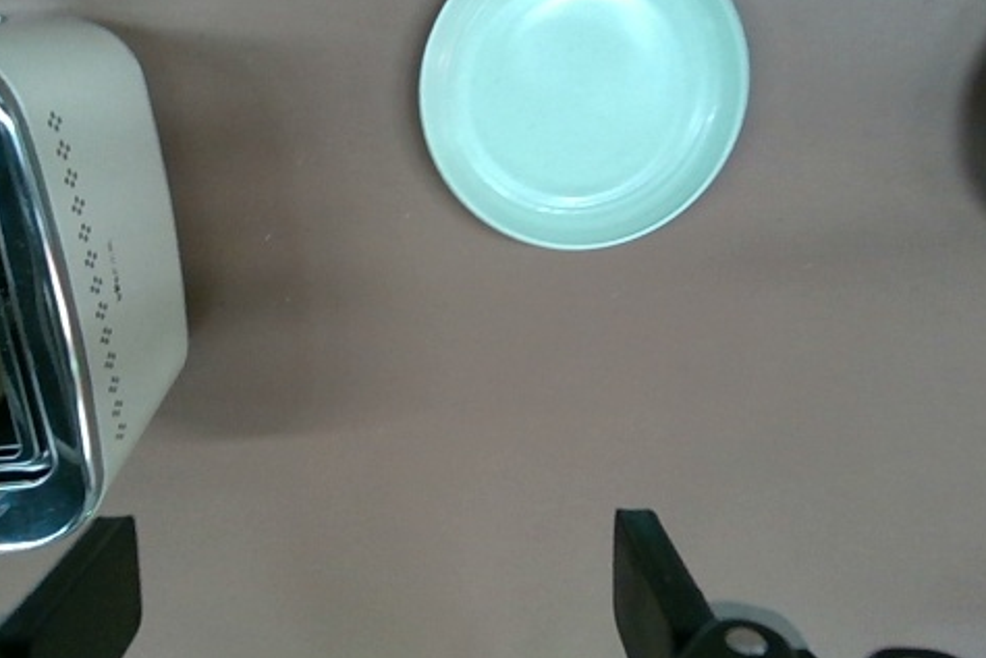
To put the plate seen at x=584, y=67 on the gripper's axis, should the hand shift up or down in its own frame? It's up in the gripper's frame.
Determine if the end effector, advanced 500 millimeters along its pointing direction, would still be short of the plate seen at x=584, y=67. nope
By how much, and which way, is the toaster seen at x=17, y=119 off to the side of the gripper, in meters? It's 0.162 meters left.
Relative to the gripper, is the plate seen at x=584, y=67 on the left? nope
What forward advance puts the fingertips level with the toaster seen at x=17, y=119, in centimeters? The toaster seen at x=17, y=119 is 17.6 centimeters ahead.
